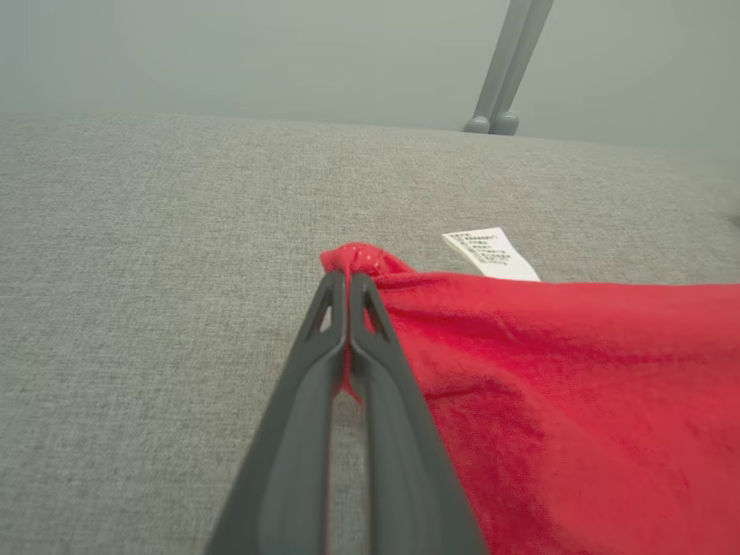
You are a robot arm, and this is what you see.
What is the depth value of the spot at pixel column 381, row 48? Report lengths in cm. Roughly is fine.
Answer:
It's roughly 49 cm from the lens.
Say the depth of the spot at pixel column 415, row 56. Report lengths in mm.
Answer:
That's 507 mm.
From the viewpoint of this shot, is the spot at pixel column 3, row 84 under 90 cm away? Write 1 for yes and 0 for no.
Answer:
1
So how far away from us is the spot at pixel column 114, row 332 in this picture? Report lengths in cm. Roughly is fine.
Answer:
Roughly 13 cm.
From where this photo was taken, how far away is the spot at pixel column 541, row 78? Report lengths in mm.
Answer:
Its depth is about 565 mm.
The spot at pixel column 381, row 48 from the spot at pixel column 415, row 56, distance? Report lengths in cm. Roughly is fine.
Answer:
approx 5 cm
